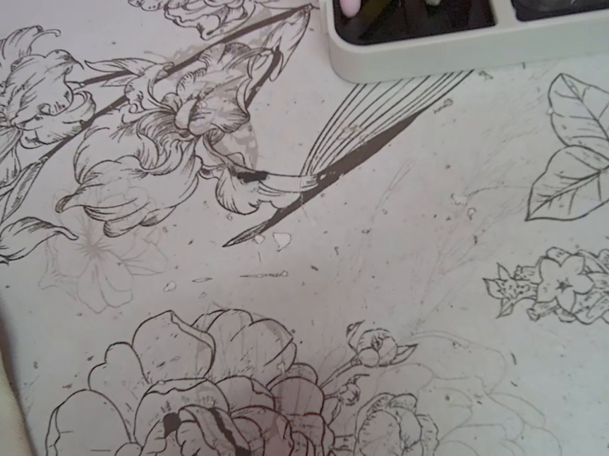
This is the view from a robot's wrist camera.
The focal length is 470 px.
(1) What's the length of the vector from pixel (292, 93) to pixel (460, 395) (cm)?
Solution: About 13.8 cm apart.
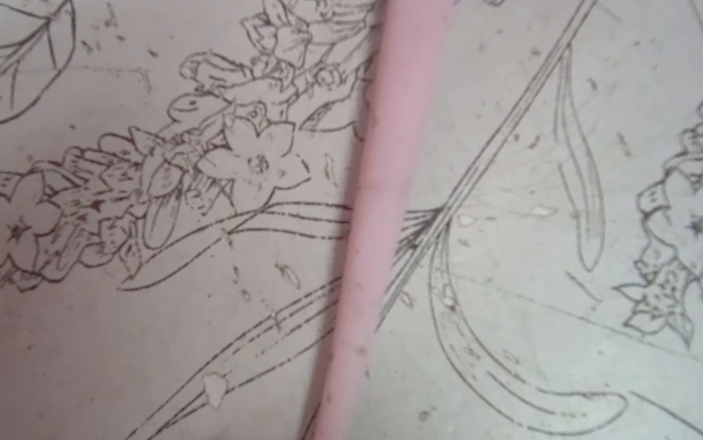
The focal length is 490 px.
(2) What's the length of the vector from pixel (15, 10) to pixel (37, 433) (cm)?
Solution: About 8.8 cm apart.
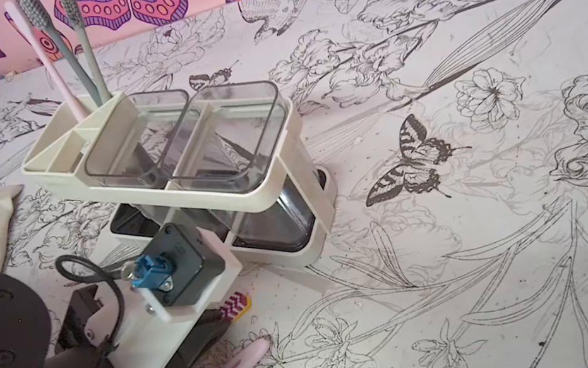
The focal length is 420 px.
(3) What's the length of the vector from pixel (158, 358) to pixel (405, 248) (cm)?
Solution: About 18.5 cm apart.
